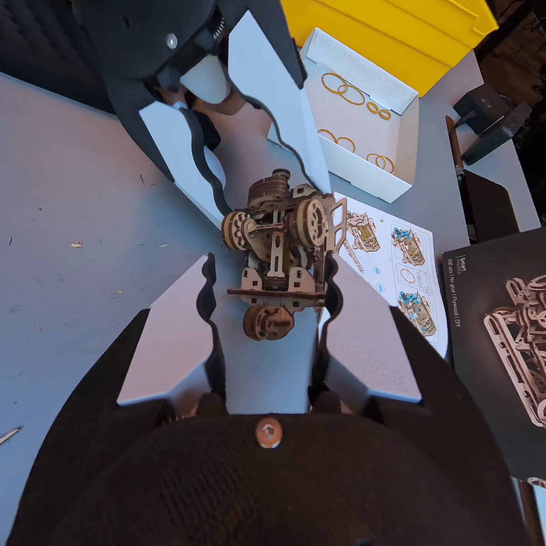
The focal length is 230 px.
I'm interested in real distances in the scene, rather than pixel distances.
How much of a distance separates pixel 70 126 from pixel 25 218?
0.295 feet

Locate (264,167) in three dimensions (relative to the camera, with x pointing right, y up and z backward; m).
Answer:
(-0.009, 0.111, -0.241)

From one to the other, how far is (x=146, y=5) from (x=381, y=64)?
14.66 inches

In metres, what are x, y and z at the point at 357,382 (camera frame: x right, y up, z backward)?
(0.024, -0.031, -0.064)

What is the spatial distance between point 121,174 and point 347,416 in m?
0.23

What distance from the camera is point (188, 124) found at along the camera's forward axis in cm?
13.3

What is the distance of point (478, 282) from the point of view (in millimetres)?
229

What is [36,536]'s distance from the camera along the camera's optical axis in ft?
0.13

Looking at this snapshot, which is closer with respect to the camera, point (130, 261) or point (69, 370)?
point (69, 370)

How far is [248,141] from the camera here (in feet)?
0.81

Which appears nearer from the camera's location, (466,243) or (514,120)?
(466,243)

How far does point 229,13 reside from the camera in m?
0.11

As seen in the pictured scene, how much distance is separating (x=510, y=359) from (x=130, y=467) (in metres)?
0.27

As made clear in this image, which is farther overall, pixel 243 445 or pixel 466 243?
pixel 466 243

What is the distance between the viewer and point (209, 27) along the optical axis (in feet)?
0.38

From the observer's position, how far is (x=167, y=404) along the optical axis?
0.06m

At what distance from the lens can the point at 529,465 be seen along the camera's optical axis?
165mm
